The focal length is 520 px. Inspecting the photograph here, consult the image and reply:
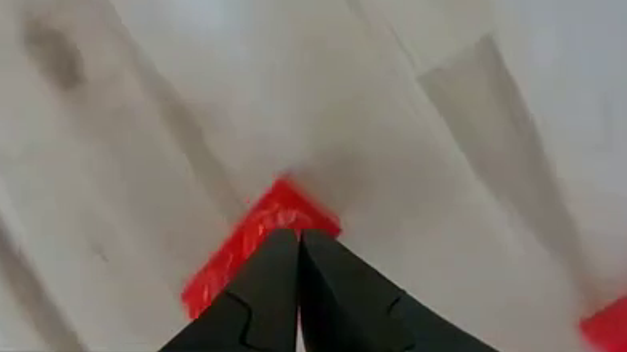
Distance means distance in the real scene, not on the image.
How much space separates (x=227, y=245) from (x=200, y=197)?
0.023 meters

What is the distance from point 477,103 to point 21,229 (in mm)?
198

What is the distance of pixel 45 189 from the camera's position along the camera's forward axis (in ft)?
0.698

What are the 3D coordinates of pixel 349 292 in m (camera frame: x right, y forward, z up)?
(0.005, 0.076, -0.017)

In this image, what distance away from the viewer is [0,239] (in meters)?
0.216

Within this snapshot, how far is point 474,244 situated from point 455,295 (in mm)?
22

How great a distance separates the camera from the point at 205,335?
62mm

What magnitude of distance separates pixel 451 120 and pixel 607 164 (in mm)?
60

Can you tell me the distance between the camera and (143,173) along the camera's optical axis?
21.1 centimetres

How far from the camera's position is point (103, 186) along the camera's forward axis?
212 millimetres

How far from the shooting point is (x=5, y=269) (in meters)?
0.218

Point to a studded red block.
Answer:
(253, 242)

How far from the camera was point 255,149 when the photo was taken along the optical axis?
0.209 metres

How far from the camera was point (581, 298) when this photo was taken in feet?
0.708

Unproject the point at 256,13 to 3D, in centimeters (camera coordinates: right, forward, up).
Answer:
(-2.3, 20.1, 6.4)
